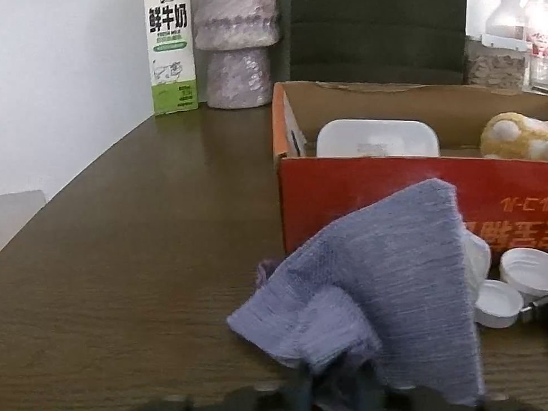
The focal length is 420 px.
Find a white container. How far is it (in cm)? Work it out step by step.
Pixel: (378, 138)
Edge pixels: (316, 138), (437, 138)
Apparent span = 437 - 316 = 121 px
True span: about 6.4 cm
Distance = focal length * true span / apparent span = 420 * 6.4 / 121 = 22.2 cm
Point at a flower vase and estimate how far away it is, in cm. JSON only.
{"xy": [238, 32], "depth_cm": 51.0}
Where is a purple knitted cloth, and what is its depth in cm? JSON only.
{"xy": [395, 284], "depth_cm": 14.9}
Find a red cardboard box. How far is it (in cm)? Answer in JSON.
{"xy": [488, 198], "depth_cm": 21.1}
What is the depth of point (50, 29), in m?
0.565
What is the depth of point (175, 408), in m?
0.086
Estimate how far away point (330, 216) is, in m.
0.207
